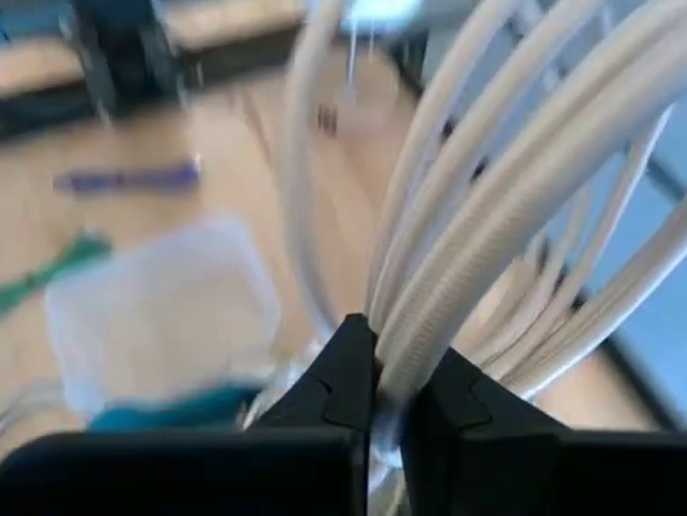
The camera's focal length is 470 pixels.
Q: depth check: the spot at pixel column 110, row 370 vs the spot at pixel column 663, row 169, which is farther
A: spot at pixel column 663, row 169
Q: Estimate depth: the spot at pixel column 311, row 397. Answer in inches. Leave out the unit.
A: 2.6
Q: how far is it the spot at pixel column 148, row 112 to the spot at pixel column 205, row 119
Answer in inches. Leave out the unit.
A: 3.2
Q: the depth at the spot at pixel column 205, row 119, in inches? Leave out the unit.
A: 25.4
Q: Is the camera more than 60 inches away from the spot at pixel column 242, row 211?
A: No.
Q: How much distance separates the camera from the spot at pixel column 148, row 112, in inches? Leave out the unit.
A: 25.4
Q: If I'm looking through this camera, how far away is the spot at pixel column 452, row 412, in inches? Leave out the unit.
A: 2.5
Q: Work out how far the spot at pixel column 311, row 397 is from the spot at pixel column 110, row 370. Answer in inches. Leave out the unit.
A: 19.0
